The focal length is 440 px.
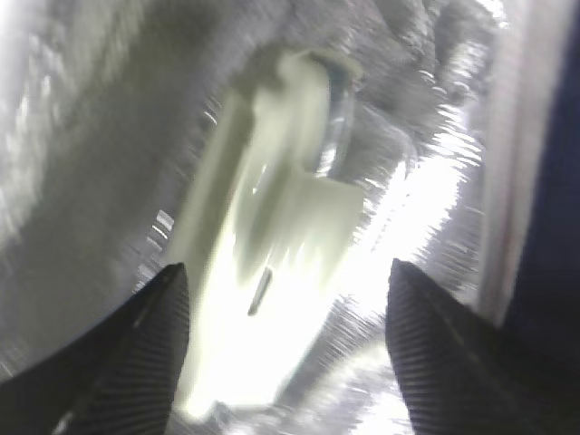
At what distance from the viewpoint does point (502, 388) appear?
0.218 ft

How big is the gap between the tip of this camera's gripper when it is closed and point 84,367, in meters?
0.058

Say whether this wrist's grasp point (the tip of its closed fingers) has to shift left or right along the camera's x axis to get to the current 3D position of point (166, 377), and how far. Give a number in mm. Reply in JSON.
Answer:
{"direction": "left", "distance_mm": 27}

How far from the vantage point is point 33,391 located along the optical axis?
0.066m

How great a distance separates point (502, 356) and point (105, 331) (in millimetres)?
72

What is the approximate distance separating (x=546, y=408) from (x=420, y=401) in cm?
4.4

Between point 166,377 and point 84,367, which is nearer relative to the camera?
point 84,367

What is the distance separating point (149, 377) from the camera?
0.091 metres

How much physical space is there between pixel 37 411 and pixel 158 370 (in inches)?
1.46

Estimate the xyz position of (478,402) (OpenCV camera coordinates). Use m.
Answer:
(0.029, 0.032, 0.070)

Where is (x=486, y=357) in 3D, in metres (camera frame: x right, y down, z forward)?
(0.033, 0.026, 0.075)

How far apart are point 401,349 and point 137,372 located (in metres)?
0.062

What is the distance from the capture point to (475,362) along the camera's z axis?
0.245 ft

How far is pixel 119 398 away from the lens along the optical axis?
2.94 inches

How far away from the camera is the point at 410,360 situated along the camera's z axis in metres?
0.104

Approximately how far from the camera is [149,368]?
91 mm

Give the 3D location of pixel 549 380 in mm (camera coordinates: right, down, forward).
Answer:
(39, 27, 68)

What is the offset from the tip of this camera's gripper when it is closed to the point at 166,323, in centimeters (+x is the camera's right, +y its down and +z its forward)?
(-2.7, 0.2, -2.1)

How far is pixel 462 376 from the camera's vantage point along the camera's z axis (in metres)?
0.077

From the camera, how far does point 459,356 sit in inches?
3.09

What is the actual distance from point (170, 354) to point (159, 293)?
1.6 cm
